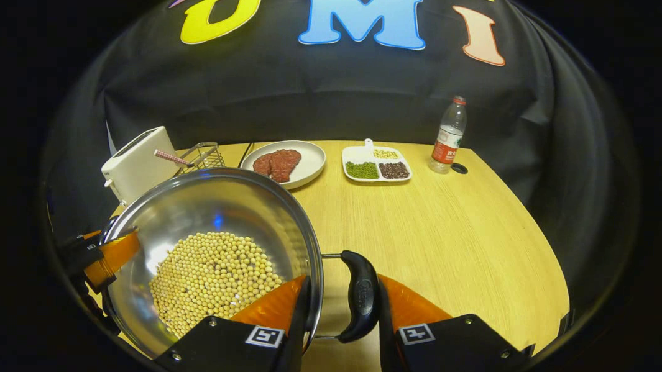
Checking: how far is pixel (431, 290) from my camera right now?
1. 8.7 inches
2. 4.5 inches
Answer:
1. 8.7 inches
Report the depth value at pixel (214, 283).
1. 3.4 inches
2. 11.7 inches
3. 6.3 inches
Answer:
3. 6.3 inches
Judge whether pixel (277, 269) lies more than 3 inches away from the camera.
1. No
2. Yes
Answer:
2. Yes
